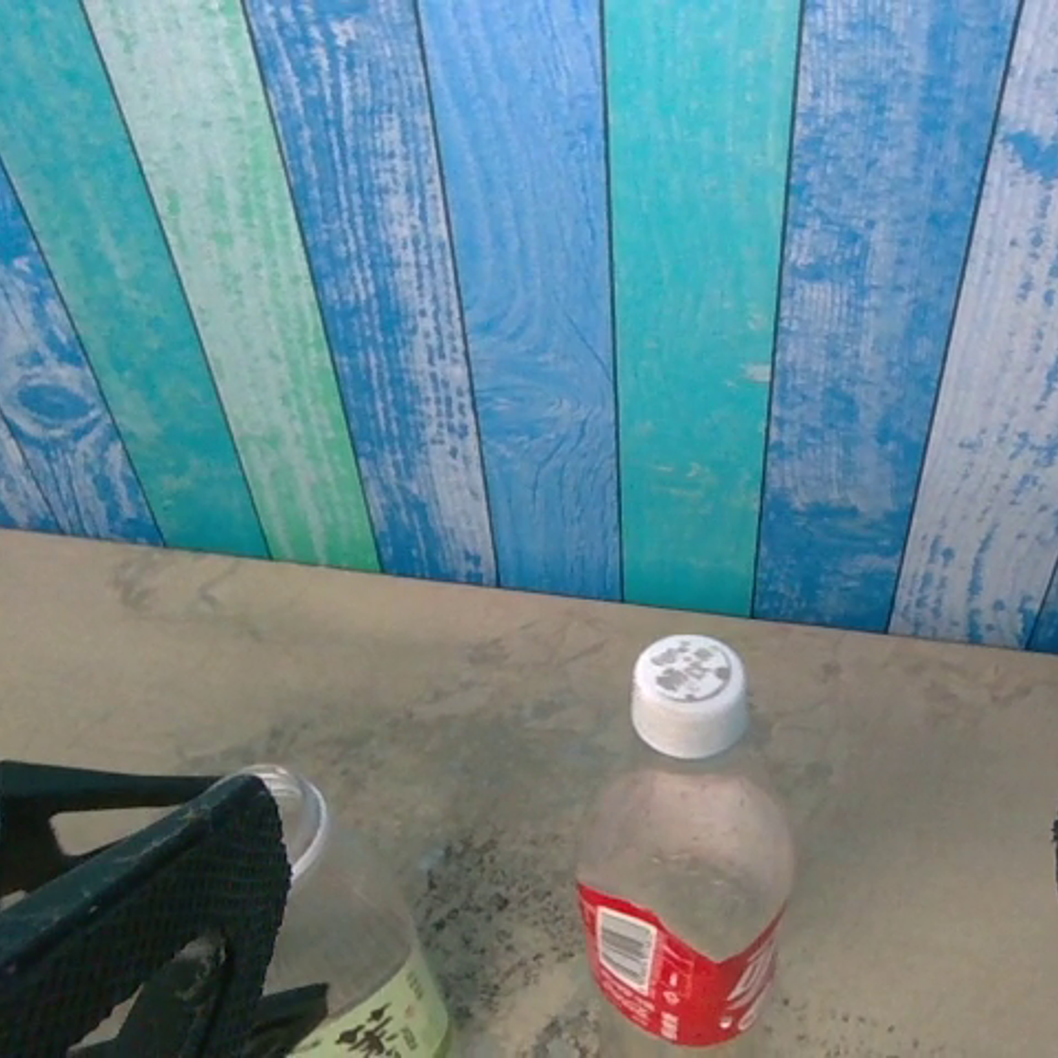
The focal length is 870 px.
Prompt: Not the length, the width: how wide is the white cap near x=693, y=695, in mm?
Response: Roughly 31 millimeters

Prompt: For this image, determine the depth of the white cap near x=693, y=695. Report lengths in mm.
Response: Roughly 228 millimeters

